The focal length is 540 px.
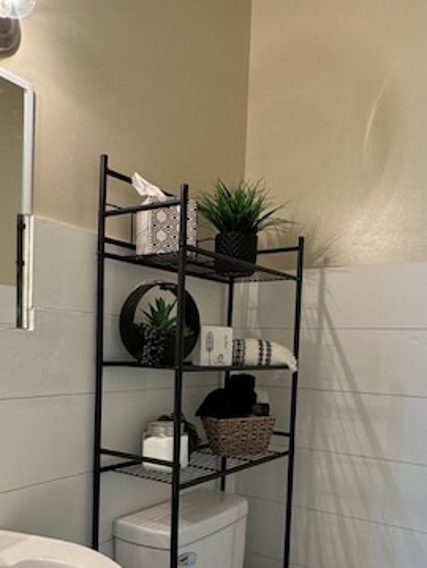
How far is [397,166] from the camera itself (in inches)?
67.7

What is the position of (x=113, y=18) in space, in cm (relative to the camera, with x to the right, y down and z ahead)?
(-26, -64, 149)

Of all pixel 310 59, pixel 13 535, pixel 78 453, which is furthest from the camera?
pixel 310 59

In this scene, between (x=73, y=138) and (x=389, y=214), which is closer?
(x=73, y=138)

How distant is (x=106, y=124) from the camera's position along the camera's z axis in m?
1.44

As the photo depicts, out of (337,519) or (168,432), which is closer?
(168,432)

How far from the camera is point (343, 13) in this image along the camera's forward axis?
1893 mm

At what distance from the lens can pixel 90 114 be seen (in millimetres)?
1388

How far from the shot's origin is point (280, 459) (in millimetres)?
1757

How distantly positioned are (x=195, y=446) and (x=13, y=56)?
1.02 meters

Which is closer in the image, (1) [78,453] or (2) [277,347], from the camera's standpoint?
(1) [78,453]

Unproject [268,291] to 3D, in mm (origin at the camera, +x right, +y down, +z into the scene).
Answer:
(181, 47, 1878)

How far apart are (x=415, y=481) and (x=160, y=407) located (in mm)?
763

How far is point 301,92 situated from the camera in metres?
1.94

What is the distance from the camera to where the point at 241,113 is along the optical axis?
2.01 metres

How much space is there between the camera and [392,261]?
1.67 m

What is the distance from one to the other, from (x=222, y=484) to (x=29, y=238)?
0.93 metres

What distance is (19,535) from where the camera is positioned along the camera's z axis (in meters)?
1.01

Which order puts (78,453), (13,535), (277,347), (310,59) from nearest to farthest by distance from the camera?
(13,535)
(78,453)
(277,347)
(310,59)

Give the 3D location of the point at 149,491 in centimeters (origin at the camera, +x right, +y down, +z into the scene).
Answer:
(-18, 59, 144)

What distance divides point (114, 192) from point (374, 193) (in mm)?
799

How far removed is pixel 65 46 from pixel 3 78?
21 cm

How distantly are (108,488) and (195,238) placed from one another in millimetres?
691
